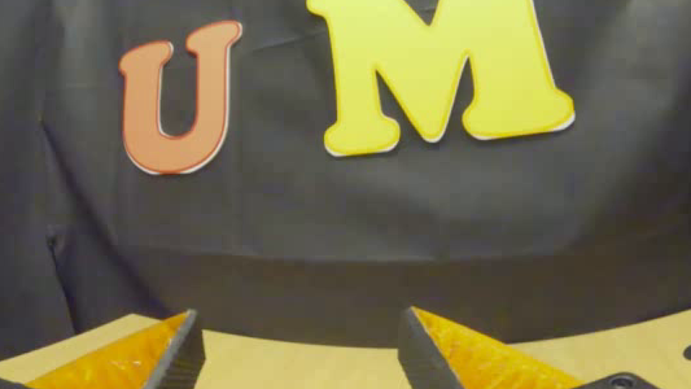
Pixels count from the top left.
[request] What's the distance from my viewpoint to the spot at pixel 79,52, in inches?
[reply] About 29.8 in from the camera.
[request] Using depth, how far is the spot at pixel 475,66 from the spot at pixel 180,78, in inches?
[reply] About 19.5 in, straight-line.
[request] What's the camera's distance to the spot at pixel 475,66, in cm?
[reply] The depth is 50.2 cm.
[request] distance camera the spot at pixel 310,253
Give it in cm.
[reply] Maybe 57.3 cm.
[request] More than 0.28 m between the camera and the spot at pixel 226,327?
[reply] Yes
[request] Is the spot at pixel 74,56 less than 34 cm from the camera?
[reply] No
